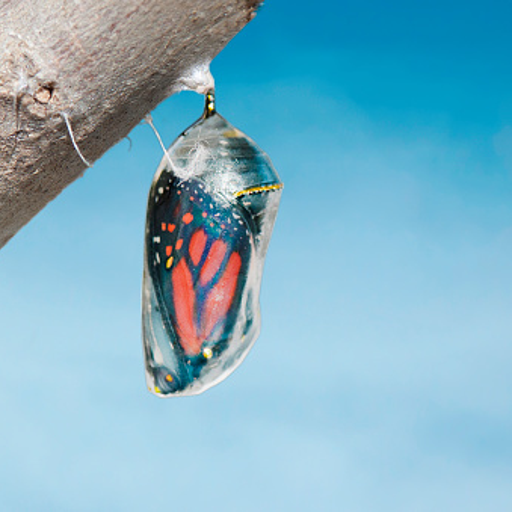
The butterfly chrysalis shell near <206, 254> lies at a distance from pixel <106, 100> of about 2 cm.
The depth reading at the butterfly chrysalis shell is 12 cm.
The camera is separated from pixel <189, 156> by 12 cm.
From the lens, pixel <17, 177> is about 11 cm away.
